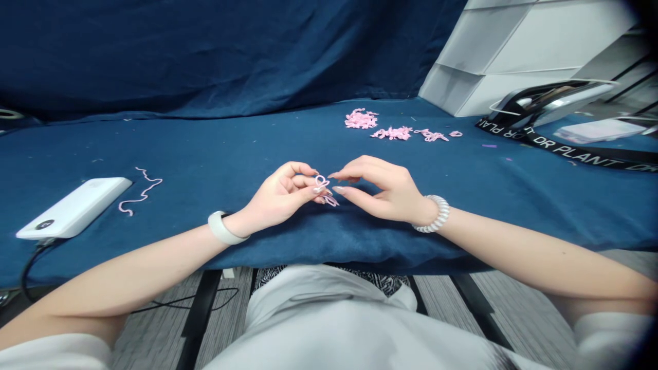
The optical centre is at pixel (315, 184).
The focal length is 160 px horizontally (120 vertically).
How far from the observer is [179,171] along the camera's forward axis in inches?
14.41

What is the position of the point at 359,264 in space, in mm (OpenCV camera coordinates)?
(87, 211, 323)

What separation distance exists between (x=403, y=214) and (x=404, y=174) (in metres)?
0.057

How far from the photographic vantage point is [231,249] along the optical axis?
22.6 cm

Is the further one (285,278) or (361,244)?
(285,278)

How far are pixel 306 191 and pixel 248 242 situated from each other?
0.449 ft

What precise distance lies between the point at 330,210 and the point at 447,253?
6.81 inches

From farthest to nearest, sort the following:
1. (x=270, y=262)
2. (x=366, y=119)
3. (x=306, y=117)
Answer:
(x=306, y=117)
(x=366, y=119)
(x=270, y=262)

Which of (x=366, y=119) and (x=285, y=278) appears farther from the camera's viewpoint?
(x=366, y=119)

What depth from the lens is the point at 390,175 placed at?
0.161 m

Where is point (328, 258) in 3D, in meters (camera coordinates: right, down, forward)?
(0.017, 0.131, 0.214)

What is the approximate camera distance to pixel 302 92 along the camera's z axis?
52.5 centimetres

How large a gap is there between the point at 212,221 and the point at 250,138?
0.352 metres

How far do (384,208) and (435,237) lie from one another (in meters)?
0.124

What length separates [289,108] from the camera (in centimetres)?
60.4

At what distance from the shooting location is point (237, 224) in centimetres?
18.4

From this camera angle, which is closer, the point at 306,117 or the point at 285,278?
the point at 285,278

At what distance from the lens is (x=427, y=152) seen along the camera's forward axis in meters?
0.368

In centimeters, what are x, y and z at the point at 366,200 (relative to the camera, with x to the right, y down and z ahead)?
(5.4, 2.3, 17.5)

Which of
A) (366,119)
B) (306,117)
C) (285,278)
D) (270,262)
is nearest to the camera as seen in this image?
(270,262)

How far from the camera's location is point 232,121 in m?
0.560

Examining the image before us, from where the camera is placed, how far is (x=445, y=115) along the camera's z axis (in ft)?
1.626

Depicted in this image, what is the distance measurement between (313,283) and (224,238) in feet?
0.724
